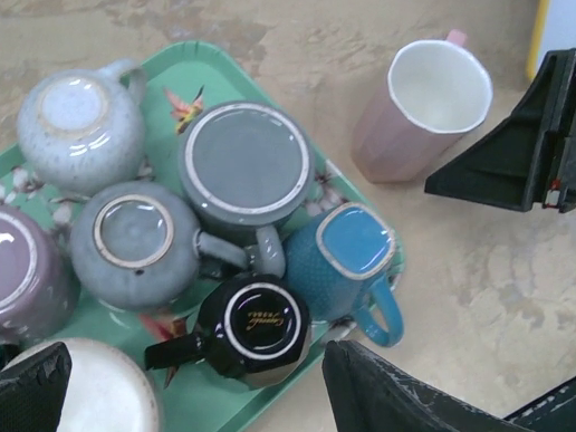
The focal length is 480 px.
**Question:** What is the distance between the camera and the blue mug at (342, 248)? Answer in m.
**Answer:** The camera is 0.318 meters from the blue mug at (342, 248).

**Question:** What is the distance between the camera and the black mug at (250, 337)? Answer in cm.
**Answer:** The depth is 29.1 centimeters.

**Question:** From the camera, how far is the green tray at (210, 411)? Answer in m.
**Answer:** 0.384 meters.

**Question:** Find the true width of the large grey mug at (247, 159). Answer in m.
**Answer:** About 0.092 meters, judging by the image.

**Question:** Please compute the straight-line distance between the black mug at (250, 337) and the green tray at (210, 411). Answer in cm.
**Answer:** Approximately 12.1 centimeters.

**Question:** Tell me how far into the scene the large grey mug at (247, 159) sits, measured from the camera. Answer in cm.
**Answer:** About 35.3 centimeters from the camera.

